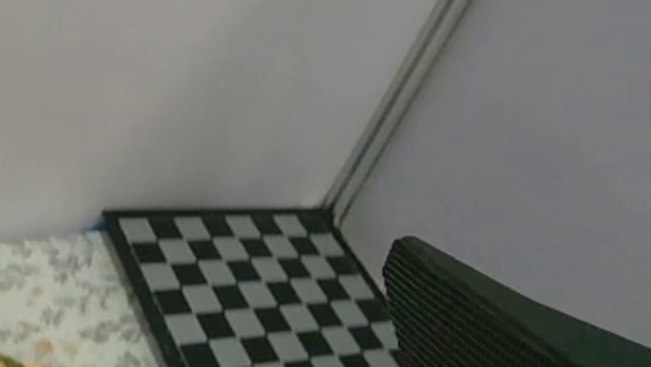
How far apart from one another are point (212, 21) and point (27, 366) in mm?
375

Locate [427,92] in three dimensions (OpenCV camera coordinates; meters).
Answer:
(0.121, -0.116, 1.067)

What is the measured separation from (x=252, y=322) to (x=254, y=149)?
0.219 metres

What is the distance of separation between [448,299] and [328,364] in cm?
77.4

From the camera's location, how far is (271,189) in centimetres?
107.4

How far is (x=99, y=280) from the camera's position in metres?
0.849

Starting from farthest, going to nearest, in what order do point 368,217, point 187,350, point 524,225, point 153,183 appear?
point 368,217
point 524,225
point 153,183
point 187,350

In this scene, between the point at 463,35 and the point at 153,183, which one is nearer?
the point at 153,183

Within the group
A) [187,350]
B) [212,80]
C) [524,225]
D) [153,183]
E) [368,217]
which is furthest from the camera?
[368,217]

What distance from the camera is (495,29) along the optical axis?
99.5 centimetres

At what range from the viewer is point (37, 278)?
31.88 inches

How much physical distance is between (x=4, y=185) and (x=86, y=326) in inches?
6.42

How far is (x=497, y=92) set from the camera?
39.41 inches

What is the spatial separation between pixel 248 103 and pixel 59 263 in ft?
0.903

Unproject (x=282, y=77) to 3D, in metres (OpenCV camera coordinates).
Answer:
(-0.051, -0.121, 0.934)

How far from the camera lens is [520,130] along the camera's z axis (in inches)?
38.81

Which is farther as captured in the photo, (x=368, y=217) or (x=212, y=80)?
(x=368, y=217)

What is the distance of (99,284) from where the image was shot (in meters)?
0.846

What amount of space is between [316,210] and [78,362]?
0.427 m

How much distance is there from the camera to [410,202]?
1.103m

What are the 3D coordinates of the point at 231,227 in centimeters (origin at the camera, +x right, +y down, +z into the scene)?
(-11.6, 5.2, 98.6)

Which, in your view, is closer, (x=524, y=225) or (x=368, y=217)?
(x=524, y=225)

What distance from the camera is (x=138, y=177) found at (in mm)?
897
